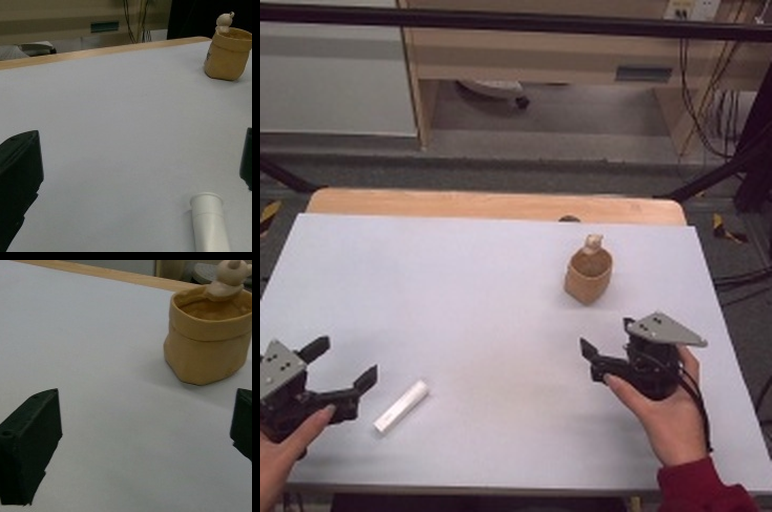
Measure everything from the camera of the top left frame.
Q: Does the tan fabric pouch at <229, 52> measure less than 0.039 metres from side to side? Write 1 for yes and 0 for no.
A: 0
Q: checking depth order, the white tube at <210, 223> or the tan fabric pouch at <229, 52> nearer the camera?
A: the white tube
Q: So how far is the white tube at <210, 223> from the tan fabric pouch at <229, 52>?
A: 31.8 centimetres
